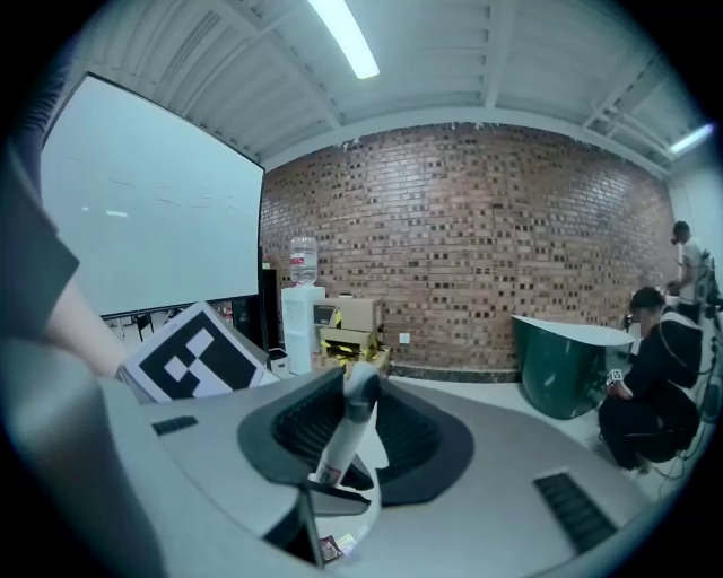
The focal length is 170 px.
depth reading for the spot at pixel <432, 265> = 1.36m
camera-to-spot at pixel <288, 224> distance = 1.89m
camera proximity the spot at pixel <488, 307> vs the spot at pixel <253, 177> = the spot at pixel <253, 177>
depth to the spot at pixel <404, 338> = 1.47m
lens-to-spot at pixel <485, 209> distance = 1.17m
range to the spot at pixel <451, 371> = 1.31m
